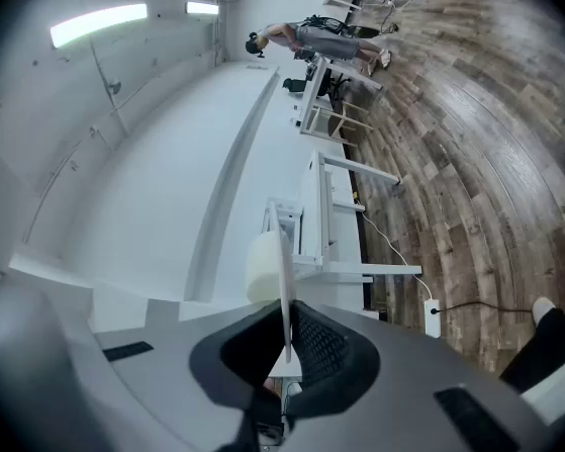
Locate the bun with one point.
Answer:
(261, 267)

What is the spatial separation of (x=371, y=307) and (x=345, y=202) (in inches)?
40.18

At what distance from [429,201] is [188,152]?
6.852 ft

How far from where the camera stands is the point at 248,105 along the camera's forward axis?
1825 millimetres

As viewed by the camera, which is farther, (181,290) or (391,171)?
(391,171)

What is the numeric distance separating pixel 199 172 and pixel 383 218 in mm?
1690

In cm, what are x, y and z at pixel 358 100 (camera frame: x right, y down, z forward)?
(111.4, -190.1, 174.4)

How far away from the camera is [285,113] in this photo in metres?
2.113

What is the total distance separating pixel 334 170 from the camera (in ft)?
5.587

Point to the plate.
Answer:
(285, 278)

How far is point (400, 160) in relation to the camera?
1.013 metres

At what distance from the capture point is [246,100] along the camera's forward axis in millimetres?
1892

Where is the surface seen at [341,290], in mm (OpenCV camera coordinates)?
(466, 525, 1125)

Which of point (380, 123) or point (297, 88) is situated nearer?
point (380, 123)

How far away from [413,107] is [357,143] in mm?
933

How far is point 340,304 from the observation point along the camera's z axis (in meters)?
1.079

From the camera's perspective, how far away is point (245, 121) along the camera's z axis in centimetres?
168.1

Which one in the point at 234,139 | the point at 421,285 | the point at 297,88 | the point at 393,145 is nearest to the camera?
the point at 421,285

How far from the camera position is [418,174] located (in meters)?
0.833
